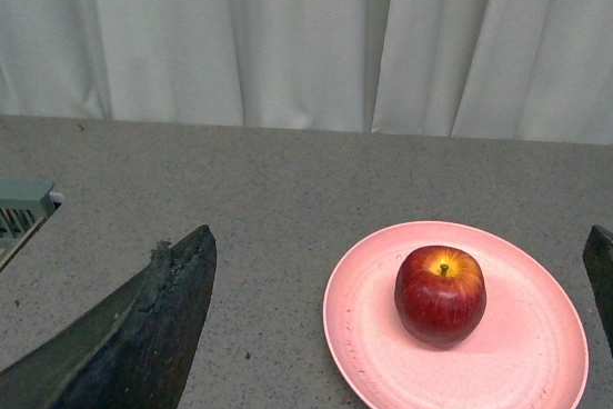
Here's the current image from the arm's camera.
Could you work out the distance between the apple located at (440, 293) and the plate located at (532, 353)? 11.3 centimeters
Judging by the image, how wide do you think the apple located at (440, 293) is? 7.4 centimeters
